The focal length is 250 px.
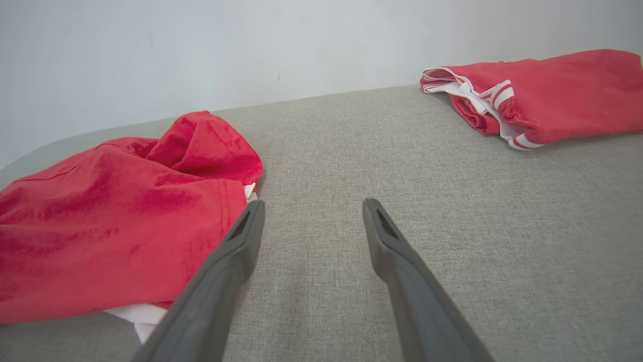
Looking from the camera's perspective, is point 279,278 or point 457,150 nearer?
point 279,278

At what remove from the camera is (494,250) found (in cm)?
15.0

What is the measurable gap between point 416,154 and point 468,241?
0.10m

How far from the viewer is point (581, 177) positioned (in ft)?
0.59

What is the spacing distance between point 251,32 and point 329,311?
58.6 cm

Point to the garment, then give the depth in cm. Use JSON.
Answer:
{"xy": [100, 216], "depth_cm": 18.9}

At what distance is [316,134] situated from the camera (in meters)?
0.28

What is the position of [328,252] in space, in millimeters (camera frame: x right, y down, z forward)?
(5, 34, 166)

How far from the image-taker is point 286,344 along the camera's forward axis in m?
0.13

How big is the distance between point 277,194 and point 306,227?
48 mm

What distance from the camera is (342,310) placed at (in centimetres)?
13.9

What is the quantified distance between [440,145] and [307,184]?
13.3 centimetres

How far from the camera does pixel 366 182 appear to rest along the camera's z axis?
21.0 centimetres

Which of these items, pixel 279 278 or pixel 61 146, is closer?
pixel 279 278

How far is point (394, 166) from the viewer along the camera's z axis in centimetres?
22.0

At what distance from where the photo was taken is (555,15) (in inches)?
17.55

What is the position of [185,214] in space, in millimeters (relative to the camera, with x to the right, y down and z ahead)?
(-99, 9, 180)

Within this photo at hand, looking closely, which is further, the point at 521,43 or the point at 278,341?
the point at 521,43
